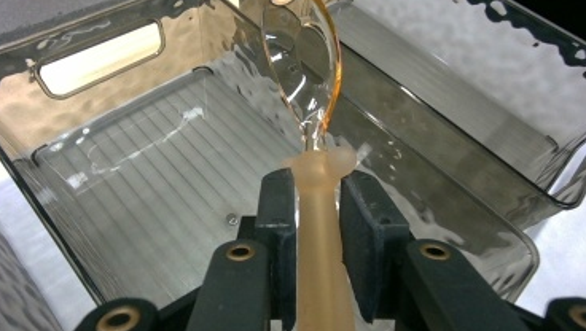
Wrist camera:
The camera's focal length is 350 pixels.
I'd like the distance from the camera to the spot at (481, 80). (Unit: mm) 321 mm
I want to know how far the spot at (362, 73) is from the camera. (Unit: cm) 21.8 cm
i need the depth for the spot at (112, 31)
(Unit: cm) 22.4 cm
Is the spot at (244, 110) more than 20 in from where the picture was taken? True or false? False
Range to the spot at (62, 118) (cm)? 23.3 cm
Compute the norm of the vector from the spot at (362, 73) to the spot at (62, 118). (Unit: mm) 202 mm
